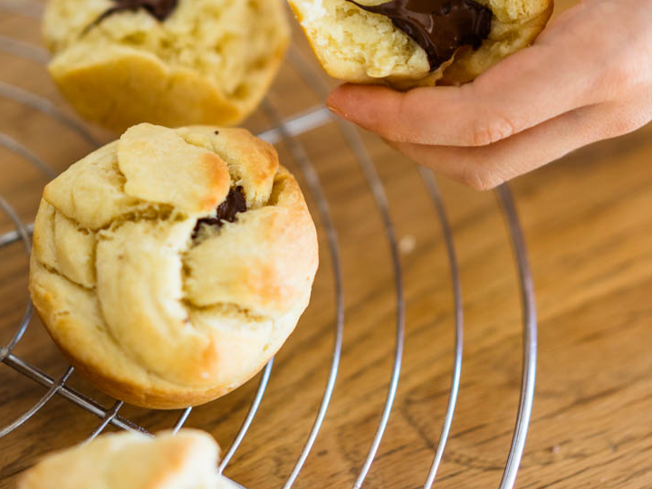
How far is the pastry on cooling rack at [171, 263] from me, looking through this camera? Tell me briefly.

It's about 23.9 centimeters away.

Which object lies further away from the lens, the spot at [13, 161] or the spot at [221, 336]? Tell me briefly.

Probably the spot at [13, 161].

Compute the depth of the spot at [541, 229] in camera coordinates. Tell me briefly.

Depth: 30.6 centimeters.

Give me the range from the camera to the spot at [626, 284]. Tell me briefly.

Close to 29.7 centimeters.

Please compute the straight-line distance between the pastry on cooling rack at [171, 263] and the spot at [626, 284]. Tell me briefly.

Approximately 11.3 centimeters.

